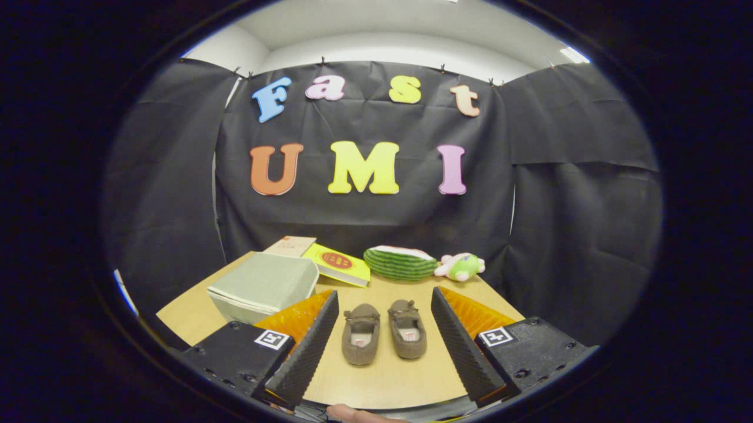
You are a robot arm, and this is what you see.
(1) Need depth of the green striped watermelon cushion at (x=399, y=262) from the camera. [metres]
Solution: Around 0.715 m.
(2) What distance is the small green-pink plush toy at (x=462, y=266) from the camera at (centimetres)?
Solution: Around 68.0 cm.
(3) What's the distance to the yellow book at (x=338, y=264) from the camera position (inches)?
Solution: Around 28.3 in.
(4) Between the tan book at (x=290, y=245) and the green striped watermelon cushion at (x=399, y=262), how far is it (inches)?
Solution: Around 18.7 in.
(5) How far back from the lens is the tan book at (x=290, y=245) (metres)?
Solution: Around 0.770 m.
